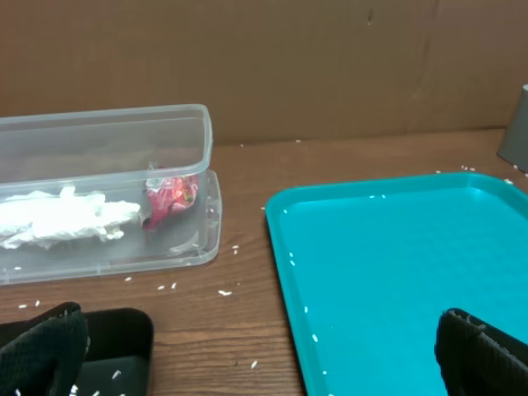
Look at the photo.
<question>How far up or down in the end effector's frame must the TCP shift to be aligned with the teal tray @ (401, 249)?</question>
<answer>down: 14.2 centimeters</answer>
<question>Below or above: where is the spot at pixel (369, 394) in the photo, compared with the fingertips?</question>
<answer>below</answer>
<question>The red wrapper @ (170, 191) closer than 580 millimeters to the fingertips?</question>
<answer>yes</answer>
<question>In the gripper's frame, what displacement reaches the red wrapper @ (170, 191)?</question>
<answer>left: 8.1 centimeters; down: 6.8 centimeters; forward: 21.8 centimeters</answer>
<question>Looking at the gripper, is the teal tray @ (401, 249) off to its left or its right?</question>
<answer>right</answer>
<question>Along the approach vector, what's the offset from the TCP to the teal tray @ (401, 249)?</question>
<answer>23.8 centimeters</answer>
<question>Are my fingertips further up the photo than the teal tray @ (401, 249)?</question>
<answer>no</answer>
